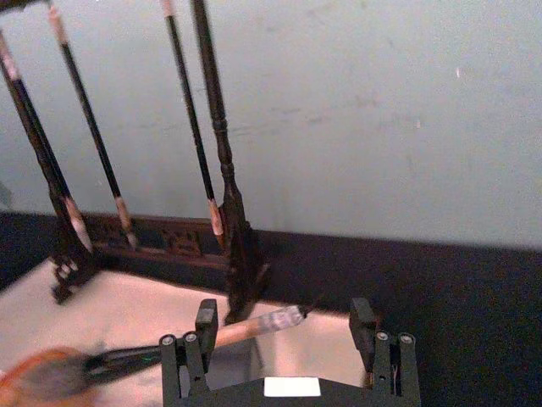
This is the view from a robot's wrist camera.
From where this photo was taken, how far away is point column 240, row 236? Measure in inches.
The depth is 13.1 in.
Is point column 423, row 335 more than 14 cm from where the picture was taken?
Yes
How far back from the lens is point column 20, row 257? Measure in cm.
Looks like 56.4 cm.
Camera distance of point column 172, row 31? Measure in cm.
I'd estimate 25.8 cm.
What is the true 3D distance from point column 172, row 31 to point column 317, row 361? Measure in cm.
Somewhere around 30.1 cm.
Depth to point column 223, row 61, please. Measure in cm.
The depth is 43.4 cm.
